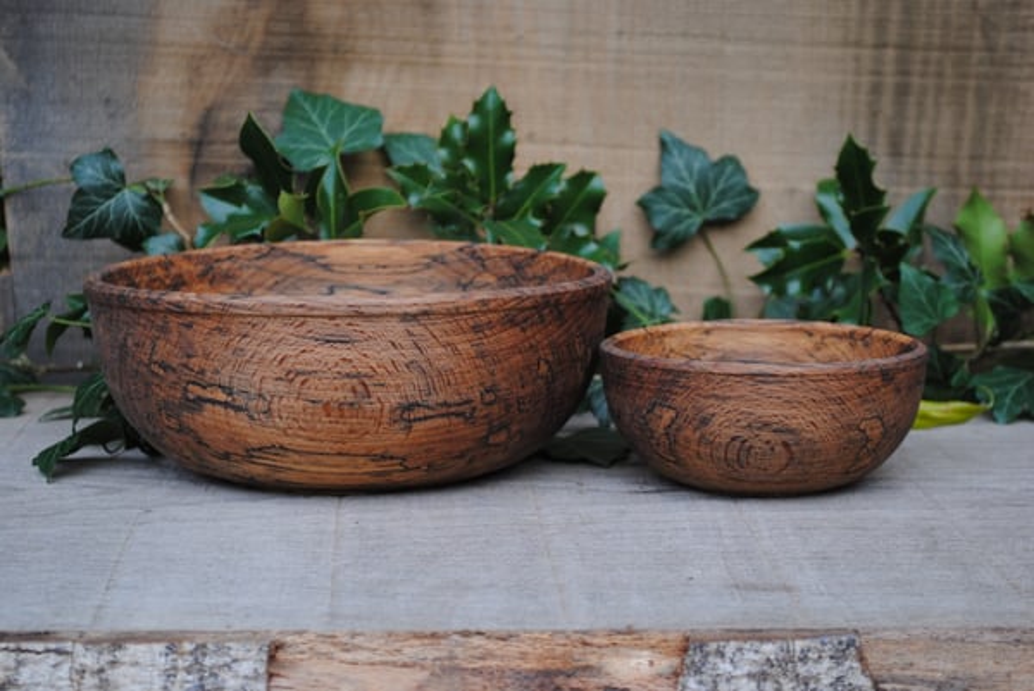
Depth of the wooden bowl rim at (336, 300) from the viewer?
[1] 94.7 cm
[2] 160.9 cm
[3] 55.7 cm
1
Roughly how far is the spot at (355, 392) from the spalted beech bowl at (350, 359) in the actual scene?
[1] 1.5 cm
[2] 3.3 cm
1
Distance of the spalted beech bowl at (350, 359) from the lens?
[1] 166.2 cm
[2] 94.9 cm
2
